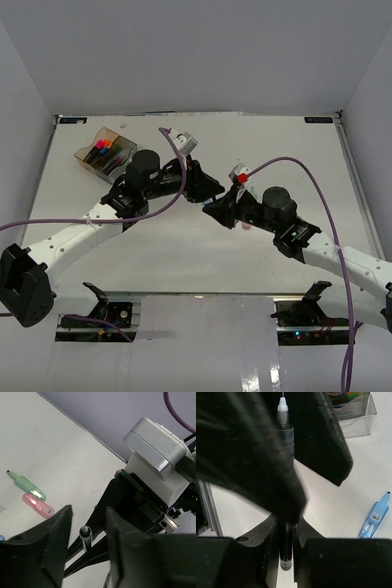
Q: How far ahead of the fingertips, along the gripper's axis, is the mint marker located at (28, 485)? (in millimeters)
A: Approximately 185 millimeters.
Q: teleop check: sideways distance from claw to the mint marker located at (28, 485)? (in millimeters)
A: Approximately 163 millimeters left.
